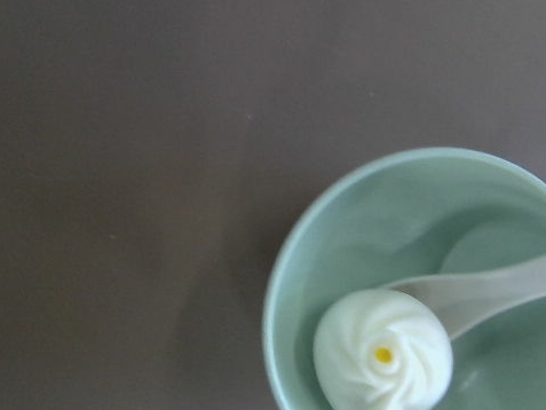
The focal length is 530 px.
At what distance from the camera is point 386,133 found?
0.781 ft

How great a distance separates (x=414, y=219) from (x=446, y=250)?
0.068ft

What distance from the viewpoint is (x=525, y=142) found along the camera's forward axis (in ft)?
0.794

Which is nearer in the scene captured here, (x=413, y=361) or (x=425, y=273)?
(x=413, y=361)

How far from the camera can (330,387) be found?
0.203 metres

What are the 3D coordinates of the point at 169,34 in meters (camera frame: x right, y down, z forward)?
(-0.043, -0.072, 0.231)

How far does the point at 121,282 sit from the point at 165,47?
0.102m

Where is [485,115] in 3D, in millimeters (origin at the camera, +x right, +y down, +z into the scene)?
(97, -41, 241)

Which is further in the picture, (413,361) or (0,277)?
(0,277)

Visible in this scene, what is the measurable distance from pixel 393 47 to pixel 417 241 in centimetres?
8.8

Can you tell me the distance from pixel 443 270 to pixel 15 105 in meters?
0.189

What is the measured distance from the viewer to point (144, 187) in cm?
23.3

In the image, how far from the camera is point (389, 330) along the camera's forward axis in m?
0.197

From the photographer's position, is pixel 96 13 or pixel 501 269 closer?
pixel 501 269

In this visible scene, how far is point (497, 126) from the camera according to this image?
0.791ft

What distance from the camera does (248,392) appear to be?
23.8cm

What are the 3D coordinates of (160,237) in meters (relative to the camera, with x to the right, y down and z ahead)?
(-0.049, 0.014, 0.234)

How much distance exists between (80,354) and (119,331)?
19 millimetres

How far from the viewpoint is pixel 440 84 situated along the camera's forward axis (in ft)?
0.785

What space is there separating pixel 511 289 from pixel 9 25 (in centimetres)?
22.5

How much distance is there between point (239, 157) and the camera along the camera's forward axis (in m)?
0.235
